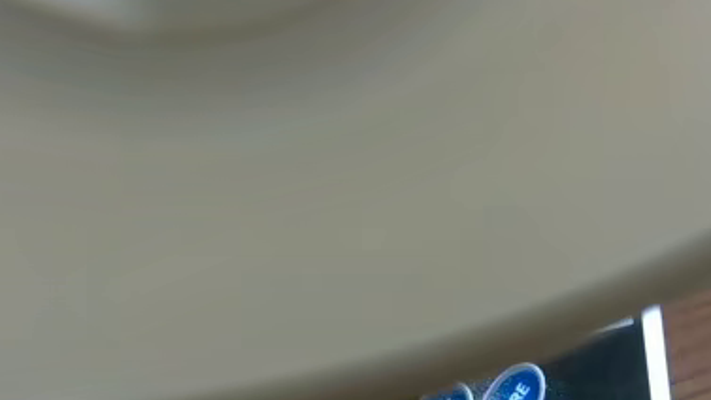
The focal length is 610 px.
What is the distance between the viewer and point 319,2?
3.48 inches

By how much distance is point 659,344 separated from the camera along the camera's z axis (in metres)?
0.117

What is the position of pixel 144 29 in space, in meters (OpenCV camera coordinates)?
(-0.029, -0.023, 0.085)

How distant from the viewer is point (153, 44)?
0.086 metres

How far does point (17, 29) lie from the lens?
0.268 ft

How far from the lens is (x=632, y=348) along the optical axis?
0.116 meters

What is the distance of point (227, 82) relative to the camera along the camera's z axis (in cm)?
8.9

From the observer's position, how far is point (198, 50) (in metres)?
0.087

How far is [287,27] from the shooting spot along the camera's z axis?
0.089 metres

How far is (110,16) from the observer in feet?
0.273
